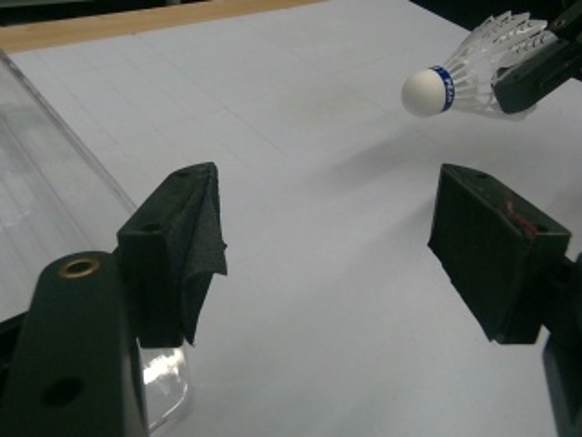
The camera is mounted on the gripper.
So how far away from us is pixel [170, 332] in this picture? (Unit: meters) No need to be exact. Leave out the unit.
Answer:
0.08
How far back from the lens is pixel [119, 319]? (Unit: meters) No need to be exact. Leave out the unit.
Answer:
0.06
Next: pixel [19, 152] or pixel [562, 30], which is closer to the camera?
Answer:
pixel [562, 30]
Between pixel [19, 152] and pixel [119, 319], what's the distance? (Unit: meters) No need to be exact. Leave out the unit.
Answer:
0.24
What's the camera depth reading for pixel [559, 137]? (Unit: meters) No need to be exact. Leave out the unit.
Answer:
0.36
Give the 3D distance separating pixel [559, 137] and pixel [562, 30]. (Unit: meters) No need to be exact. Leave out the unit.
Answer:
0.19
